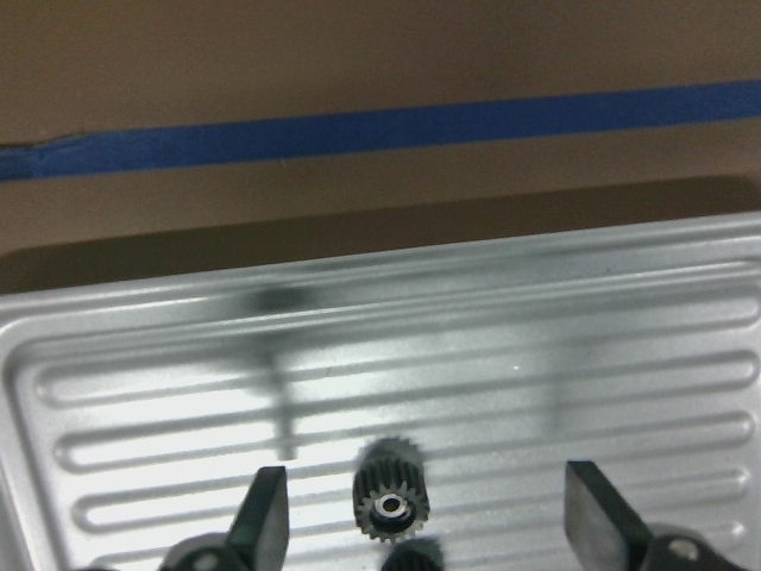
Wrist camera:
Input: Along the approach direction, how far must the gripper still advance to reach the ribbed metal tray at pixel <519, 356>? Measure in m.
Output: About 0.006 m, forward only.
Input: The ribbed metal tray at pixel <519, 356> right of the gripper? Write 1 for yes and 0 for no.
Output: 1
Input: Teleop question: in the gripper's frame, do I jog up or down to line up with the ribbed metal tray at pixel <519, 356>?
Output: It's up.
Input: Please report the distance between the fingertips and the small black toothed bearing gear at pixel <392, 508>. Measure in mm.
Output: Estimated at 12 mm.
